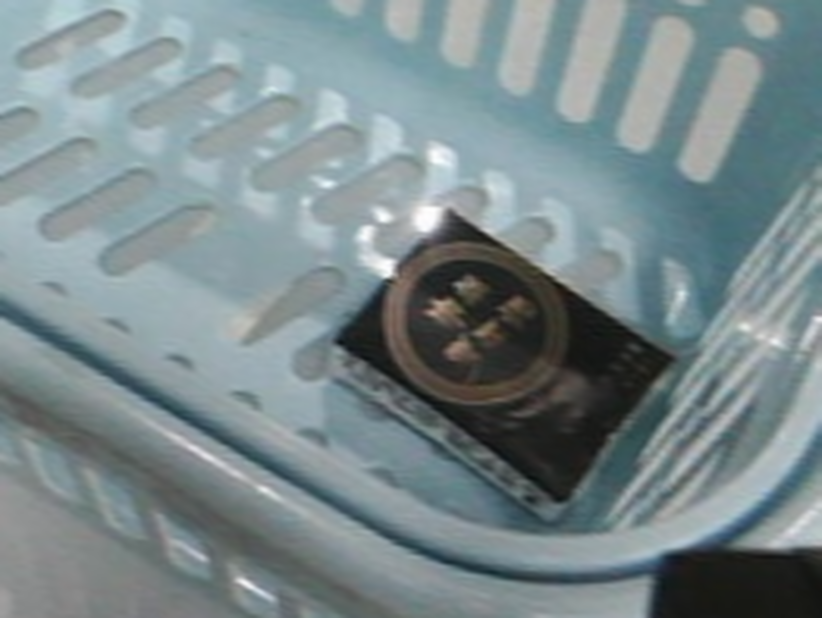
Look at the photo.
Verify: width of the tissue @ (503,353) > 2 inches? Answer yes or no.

Yes

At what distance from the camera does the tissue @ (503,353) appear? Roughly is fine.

16 inches

